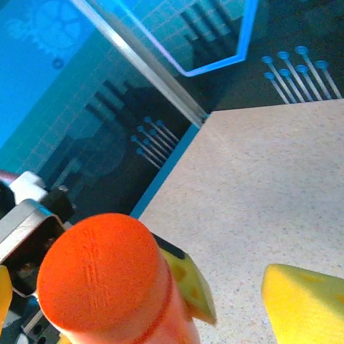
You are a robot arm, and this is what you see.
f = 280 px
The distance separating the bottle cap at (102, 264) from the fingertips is 1.6 centimetres.
